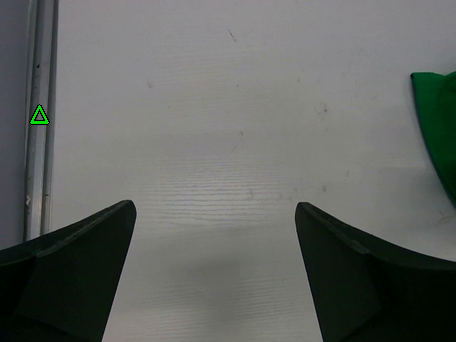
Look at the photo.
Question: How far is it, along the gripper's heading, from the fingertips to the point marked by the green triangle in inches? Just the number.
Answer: 6.4

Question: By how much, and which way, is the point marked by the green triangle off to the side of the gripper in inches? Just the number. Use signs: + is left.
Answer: 7.9

